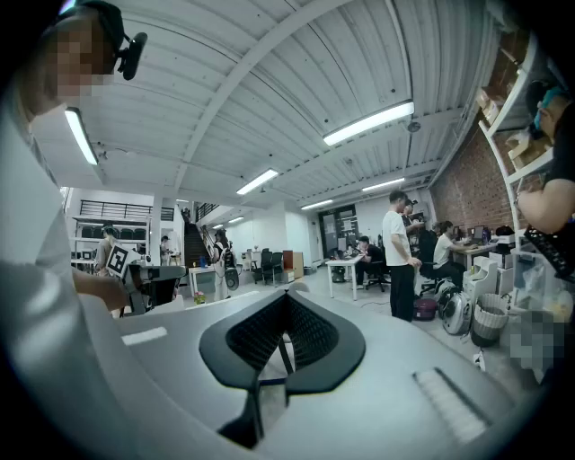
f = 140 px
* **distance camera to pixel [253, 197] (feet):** 12.9
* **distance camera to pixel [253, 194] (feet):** 12.8
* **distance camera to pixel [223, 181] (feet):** 10.4
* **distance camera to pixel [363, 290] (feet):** 8.6
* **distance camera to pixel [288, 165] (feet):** 9.3
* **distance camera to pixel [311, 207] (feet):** 17.7
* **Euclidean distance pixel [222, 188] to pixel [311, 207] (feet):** 11.0
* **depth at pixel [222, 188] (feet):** 11.5
